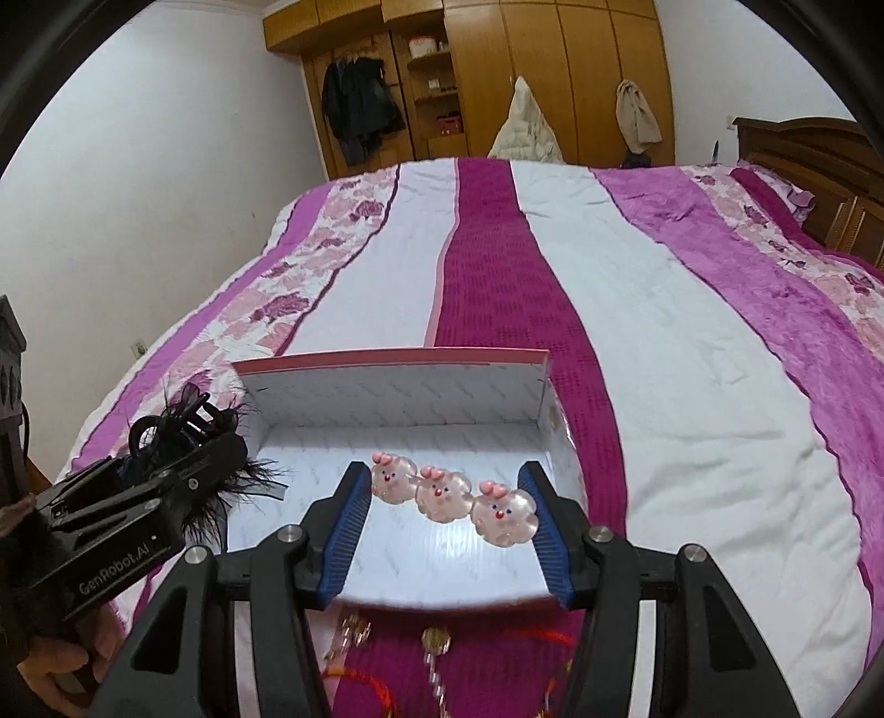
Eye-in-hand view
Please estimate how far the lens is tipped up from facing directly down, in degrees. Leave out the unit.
53
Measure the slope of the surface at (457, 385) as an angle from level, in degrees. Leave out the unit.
83
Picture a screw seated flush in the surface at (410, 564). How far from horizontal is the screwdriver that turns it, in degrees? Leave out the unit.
89
